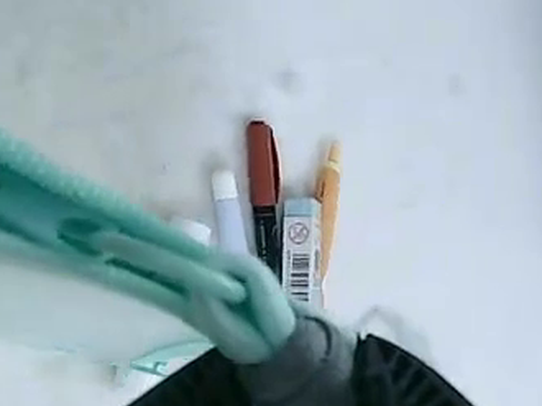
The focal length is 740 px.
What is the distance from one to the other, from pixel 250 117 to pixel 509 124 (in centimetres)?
18.4

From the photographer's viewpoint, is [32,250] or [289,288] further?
[289,288]

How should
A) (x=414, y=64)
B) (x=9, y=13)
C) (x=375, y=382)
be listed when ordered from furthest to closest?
(x=414, y=64), (x=9, y=13), (x=375, y=382)

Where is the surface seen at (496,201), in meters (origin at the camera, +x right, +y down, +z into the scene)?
(0.139, -0.001, 0.449)

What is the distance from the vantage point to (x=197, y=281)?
0.120m

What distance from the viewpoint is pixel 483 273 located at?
0.439 metres

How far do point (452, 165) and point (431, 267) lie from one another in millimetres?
63

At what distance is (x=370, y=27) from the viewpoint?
1.350 ft

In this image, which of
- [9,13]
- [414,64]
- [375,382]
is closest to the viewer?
[375,382]

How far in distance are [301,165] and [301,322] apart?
257mm

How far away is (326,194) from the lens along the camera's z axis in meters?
0.386

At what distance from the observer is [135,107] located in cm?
34.1

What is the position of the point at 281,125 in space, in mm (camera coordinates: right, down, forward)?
(6, -39, 378)

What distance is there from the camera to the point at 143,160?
1.116 feet

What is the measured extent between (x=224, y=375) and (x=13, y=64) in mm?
231

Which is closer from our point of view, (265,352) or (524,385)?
(265,352)

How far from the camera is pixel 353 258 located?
1.288 feet

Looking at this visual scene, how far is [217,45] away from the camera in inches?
14.33

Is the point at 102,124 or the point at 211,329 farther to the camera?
the point at 102,124

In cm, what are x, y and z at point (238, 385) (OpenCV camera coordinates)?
(-0.6, 3.1, 12.6)

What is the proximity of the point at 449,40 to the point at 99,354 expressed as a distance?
0.885 ft

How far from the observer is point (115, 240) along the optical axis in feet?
0.389

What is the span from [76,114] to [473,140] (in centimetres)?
23.6
